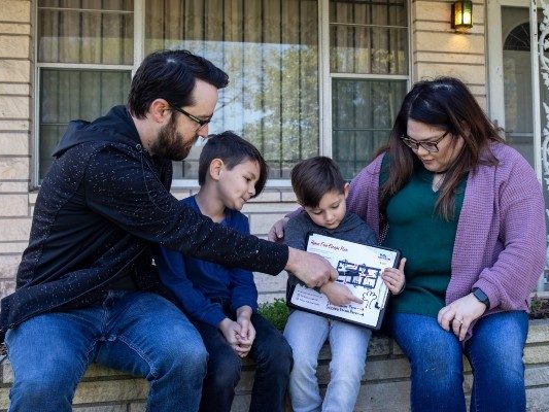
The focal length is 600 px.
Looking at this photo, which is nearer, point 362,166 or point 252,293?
point 252,293

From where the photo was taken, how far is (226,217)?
2733 millimetres

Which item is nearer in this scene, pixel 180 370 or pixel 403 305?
pixel 180 370

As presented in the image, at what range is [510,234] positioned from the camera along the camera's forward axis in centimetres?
245

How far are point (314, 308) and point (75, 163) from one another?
3.81 feet

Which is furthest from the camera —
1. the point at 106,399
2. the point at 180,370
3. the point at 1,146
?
the point at 1,146

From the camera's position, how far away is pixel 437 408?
2229 mm

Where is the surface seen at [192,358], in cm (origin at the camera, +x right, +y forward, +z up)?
(-28, 204, -52)

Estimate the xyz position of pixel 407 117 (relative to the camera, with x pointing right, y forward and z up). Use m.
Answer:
(0.59, 2.65, 0.39)

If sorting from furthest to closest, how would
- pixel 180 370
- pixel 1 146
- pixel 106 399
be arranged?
pixel 1 146, pixel 106 399, pixel 180 370

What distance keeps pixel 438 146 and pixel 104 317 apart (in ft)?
5.01

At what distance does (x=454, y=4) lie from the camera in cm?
541

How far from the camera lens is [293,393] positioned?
2.43 meters

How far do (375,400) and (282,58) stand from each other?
146 inches

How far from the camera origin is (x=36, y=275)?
2.18 m

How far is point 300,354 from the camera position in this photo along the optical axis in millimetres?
2422

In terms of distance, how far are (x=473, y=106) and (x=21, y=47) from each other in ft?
12.5

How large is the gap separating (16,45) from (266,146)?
89.0 inches

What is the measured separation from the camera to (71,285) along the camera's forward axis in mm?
2132

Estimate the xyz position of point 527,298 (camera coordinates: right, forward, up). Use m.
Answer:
(1.06, 2.48, -0.39)

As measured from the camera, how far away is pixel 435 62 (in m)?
5.49

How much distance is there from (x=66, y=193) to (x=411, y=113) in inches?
57.4
